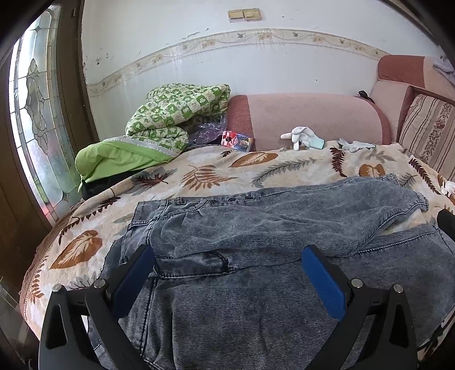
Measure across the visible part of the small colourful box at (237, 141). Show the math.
True size ~ 12.3 cm
Endpoints: (221, 137), (252, 146)
Size in pixels = sqrt((252 - 221)**2 + (146 - 137)**2) = 32 px
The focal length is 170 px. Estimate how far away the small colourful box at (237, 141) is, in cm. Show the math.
Depth = focal length * true size / size in pixels = 170 * 12.3 / 32 = 65.3 cm
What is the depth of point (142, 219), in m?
0.29
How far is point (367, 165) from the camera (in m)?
0.40
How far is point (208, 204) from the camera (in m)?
0.31
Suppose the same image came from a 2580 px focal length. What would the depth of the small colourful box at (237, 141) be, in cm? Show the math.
Depth = focal length * true size / size in pixels = 2580 * 12.3 / 32 = 991.7 cm
